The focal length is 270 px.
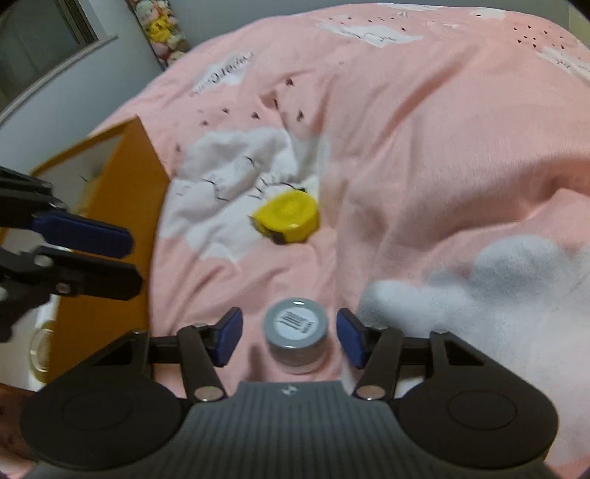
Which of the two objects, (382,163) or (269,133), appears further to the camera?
(269,133)

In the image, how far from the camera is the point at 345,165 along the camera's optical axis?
21.9 centimetres

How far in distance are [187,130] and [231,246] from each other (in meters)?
0.186

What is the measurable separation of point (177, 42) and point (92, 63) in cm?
69.4

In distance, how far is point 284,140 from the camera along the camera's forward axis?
301 mm

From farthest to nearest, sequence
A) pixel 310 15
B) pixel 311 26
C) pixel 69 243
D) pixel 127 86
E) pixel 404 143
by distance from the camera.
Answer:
pixel 127 86, pixel 310 15, pixel 311 26, pixel 404 143, pixel 69 243

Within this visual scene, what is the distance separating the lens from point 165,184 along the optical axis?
1.040 feet

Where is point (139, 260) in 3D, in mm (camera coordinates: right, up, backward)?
(-141, -12, -234)

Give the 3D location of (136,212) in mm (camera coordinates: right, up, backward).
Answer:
(-150, 35, -240)

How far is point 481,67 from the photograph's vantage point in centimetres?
13.8

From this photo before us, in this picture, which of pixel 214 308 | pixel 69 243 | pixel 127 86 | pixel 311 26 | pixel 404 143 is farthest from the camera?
pixel 127 86

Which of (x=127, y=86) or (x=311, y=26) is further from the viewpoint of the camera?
(x=127, y=86)

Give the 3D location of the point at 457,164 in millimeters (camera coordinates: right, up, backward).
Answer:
(86, 43, -118)

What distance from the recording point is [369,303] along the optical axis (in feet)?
0.434

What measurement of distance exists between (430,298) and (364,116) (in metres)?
0.160

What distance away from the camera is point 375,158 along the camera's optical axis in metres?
0.180

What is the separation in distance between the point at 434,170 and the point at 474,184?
0.97 inches

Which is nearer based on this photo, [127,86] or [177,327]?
[177,327]

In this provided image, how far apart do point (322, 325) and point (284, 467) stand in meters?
0.115

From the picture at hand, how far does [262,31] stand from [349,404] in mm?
654

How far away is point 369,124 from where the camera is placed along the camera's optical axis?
19.8 cm

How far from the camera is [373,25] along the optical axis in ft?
1.622

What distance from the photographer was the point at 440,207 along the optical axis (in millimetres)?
118
